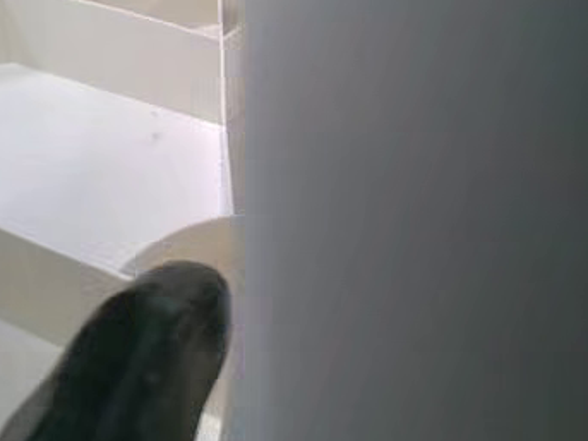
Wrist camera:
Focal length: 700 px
### Tell me how far it is between the spot at (127,381) and the leg at (542,215).
4.3 centimetres

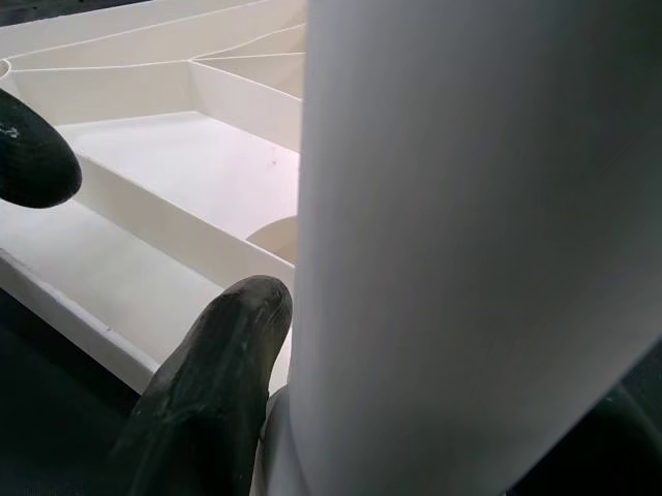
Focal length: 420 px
### Tell me how far it is between the leg at (464,237) and the spot at (484,27).
2.3 centimetres

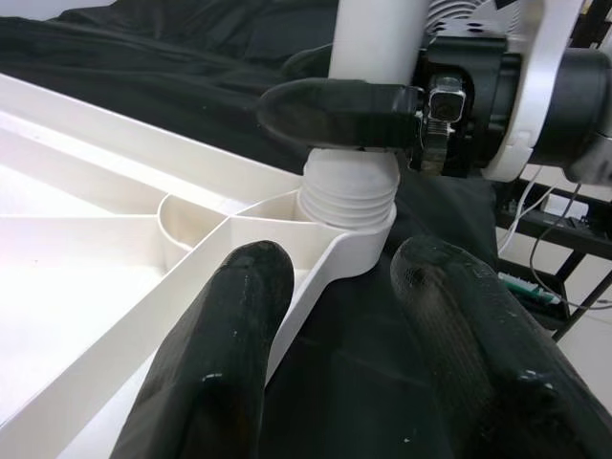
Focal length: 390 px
### Tell me how far it is between the leg at (349,186) and the spot at (385,148).
3.1 centimetres

